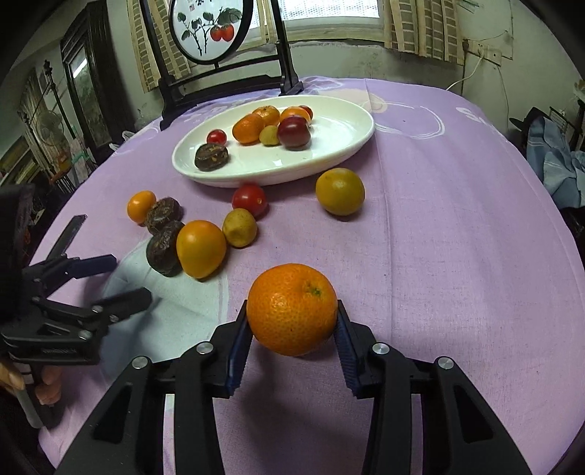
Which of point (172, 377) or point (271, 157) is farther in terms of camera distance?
point (271, 157)

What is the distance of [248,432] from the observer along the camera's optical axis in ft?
0.303

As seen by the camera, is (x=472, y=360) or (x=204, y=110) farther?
(x=204, y=110)

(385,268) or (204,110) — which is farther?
(204,110)

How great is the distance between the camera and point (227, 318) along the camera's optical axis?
140 millimetres

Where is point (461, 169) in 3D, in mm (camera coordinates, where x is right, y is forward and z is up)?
(188, 189, 89)

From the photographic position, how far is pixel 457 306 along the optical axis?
11.4cm

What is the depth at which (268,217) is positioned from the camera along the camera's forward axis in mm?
189

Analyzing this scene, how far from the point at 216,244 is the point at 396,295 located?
0.409ft

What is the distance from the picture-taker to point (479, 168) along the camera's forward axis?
7.38 inches

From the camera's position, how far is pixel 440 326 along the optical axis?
0.110 m

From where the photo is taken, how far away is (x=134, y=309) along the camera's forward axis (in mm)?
128

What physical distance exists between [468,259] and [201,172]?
27.9 centimetres

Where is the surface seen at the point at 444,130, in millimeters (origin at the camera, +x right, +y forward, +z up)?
(221, 242, 174)

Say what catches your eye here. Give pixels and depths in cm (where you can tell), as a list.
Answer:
- small yellow fruit (240, 227): 16.0 cm
- orange mandarin (291, 309): 9.0 cm
- white oval plate (339, 145)
- yellow-green citrus (339, 191): 15.8 cm
- round painted panel (212, 29)
- red tomato (249, 199): 17.5 cm

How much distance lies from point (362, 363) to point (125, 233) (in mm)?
275

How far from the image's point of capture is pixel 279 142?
261mm

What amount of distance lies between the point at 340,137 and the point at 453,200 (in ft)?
0.503
